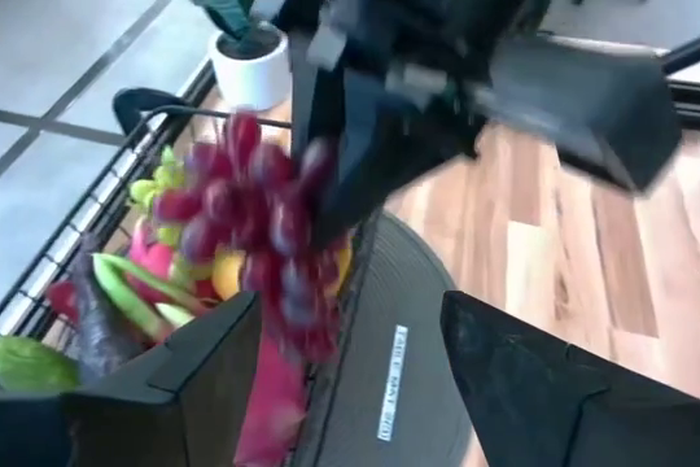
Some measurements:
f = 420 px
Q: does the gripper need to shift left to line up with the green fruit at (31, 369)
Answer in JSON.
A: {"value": true}
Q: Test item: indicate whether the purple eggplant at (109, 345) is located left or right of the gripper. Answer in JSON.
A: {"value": "left"}
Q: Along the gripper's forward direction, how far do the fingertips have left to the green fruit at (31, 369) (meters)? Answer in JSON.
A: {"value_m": 0.111}
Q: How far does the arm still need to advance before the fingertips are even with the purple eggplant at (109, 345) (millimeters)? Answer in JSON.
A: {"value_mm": 108}
